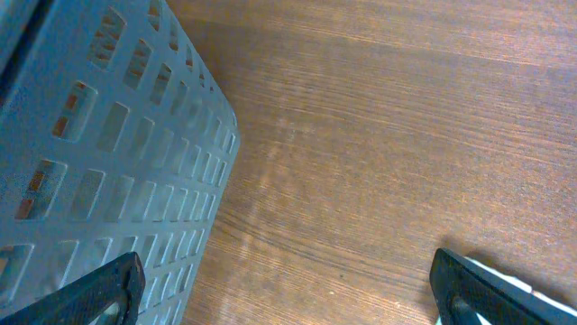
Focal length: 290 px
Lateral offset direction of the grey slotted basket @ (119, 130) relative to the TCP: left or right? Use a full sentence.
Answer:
To grasp the grey slotted basket @ (119, 130), the jaws have to slide left.
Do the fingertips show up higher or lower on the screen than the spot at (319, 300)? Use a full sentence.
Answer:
In the image, the fingertips appear higher than the spot at (319, 300).
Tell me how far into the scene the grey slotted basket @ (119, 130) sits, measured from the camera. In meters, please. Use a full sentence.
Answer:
The grey slotted basket @ (119, 130) appears at a camera distance of 0.157 metres.
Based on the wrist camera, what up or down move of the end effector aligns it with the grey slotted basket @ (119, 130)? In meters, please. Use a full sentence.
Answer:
From the hand camera's perspective, the grey slotted basket @ (119, 130) is offset from the gripper centerline by 0.019 metres up.
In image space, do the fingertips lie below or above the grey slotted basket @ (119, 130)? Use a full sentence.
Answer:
The fingertips appear below the grey slotted basket @ (119, 130) in the picture.
